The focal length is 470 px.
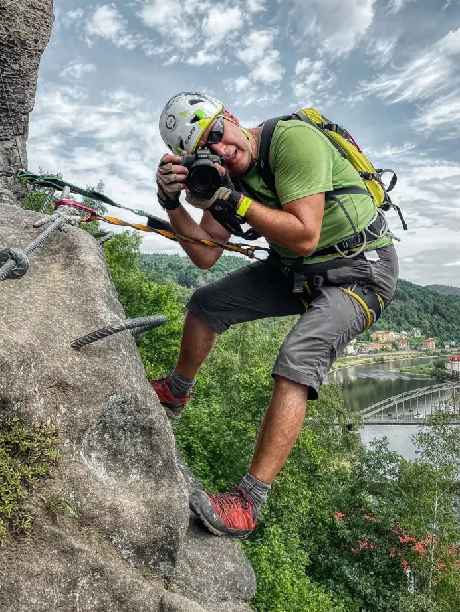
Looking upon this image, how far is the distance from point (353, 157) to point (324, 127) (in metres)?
0.31

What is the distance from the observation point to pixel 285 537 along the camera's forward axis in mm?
19109

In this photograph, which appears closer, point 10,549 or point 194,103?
point 10,549

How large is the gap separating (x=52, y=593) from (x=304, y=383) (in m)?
1.73

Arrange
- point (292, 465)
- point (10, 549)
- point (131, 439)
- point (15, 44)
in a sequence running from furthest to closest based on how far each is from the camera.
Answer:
point (292, 465) > point (15, 44) > point (131, 439) > point (10, 549)

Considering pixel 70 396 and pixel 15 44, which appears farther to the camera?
pixel 15 44

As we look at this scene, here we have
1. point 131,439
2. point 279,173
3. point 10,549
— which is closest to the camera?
point 10,549

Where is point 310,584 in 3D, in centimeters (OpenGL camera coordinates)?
(320, -1111, -1893)

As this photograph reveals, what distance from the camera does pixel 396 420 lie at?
184ft

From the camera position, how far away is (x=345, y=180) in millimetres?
3344

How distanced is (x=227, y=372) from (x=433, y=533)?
41.9 feet

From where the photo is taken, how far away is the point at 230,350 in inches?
1136

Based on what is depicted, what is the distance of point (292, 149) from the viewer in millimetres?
3081

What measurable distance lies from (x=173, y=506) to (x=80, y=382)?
0.87m

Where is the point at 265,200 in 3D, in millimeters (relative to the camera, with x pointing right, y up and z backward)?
(261, 779, -3415)

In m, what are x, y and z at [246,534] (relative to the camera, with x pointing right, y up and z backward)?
(0.12, -1.59, -3.30)

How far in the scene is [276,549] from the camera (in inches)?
682

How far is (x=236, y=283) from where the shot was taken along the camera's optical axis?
3.76 m

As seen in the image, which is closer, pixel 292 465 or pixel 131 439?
pixel 131 439

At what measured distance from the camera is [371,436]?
6625cm

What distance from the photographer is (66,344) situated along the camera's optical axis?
8.09ft

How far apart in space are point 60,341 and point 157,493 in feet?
3.25

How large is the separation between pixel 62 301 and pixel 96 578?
4.71ft
